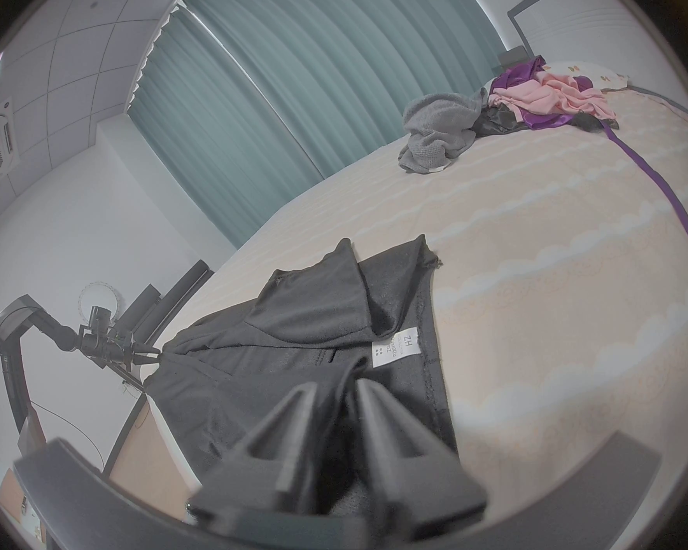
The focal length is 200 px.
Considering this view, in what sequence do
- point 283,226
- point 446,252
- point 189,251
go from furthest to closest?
point 189,251 → point 283,226 → point 446,252

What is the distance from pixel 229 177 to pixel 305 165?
91.7 centimetres

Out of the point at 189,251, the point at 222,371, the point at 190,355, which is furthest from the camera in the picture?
the point at 189,251

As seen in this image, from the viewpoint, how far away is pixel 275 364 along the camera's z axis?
5.96 inches

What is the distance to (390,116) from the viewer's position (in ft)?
3.887

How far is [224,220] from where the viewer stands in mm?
2254

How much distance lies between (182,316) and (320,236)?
68.3 cm

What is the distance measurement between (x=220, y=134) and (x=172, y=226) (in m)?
1.185

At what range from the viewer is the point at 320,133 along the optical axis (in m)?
1.373

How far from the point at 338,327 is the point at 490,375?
0.094 metres

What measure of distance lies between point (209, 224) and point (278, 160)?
135.4 cm

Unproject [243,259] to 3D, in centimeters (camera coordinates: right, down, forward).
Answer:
(-37.1, -5.7, 69.2)

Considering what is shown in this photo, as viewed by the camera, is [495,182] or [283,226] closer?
[495,182]

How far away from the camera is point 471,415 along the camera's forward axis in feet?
0.230

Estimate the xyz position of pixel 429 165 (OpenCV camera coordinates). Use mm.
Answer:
(144, -182, 299)

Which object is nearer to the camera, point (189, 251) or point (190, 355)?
point (190, 355)

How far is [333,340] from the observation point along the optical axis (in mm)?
138

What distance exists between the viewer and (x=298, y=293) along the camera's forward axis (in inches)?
8.77

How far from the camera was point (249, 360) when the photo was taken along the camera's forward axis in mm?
174

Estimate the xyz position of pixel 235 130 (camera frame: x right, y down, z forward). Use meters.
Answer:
(-0.969, -1.336, 1.454)

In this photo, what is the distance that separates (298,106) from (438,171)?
154.4cm

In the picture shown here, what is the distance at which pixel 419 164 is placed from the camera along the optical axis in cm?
31.8

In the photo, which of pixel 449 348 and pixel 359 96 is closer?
pixel 449 348
